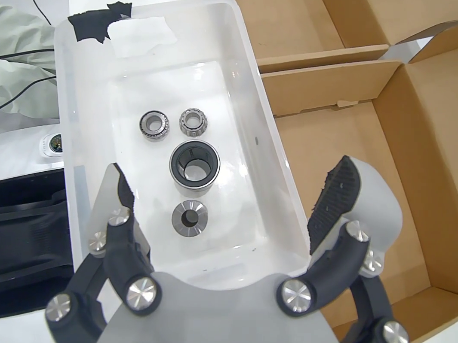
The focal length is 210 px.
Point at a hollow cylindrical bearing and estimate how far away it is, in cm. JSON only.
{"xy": [194, 122], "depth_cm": 28.4}
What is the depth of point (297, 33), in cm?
33.1
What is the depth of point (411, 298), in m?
0.25
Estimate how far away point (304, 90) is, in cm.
26.0
